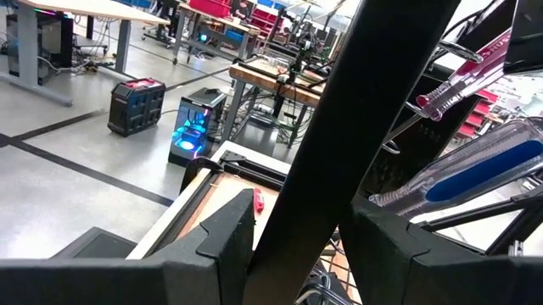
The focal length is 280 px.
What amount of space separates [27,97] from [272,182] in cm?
240.0

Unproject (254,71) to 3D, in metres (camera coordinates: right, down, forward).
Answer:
(-0.122, -0.554, 1.827)

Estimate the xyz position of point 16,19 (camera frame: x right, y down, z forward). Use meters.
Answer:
(-1.972, -1.045, 2.099)

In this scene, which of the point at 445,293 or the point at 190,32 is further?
the point at 190,32

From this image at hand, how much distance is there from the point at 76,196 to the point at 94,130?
74.6 cm

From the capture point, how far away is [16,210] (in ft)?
4.081

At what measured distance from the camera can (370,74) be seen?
0.249ft

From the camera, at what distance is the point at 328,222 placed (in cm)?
9.1

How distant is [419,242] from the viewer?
64 millimetres

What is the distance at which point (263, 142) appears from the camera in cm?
258.9

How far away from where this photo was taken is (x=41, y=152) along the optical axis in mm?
1623

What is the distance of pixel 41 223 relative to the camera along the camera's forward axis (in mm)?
1233

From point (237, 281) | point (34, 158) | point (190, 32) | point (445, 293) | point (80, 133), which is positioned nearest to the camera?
point (445, 293)

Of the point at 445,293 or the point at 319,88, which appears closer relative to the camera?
the point at 445,293

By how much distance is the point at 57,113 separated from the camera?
2.033m

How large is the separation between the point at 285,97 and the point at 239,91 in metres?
0.302

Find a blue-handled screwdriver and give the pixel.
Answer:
(475, 170)

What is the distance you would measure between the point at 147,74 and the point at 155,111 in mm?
1251
